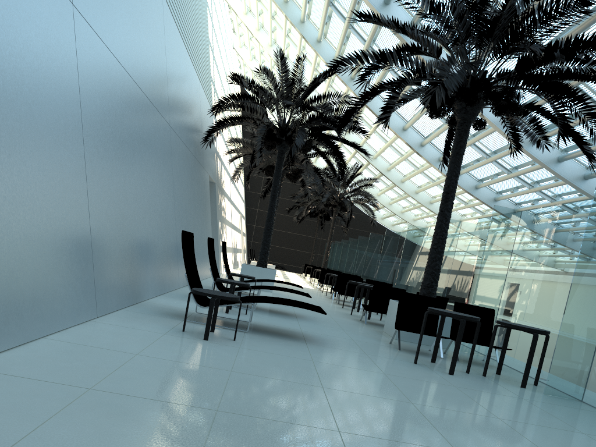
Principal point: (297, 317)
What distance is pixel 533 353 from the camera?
649 centimetres

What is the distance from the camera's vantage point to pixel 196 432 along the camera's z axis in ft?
9.42

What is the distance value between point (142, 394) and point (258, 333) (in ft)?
11.3

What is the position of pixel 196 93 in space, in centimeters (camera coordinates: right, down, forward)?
(-284, -627, 1421)

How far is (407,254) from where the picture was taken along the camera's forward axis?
14.6m

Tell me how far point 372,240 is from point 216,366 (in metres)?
16.4

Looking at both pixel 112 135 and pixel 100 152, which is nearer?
pixel 100 152

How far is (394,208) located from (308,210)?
681cm

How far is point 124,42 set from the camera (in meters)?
7.13

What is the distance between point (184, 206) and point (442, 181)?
14.7 metres

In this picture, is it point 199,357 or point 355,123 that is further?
point 355,123

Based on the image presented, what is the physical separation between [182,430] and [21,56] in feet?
11.2

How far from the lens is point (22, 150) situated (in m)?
4.08

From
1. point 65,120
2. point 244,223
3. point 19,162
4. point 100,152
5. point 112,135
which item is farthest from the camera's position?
point 244,223

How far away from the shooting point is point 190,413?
3.17 metres

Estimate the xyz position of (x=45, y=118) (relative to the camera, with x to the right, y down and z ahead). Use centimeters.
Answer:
(-225, -178, 453)

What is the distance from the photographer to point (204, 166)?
15.3 m

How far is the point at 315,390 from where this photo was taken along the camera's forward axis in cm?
435

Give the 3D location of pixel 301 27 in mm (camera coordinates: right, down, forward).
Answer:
(148, -11344, 19791)

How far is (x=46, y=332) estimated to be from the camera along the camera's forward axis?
4406mm

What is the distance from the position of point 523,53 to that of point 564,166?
8.10m

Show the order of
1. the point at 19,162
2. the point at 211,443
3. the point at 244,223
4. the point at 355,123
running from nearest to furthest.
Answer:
the point at 211,443
the point at 19,162
the point at 355,123
the point at 244,223
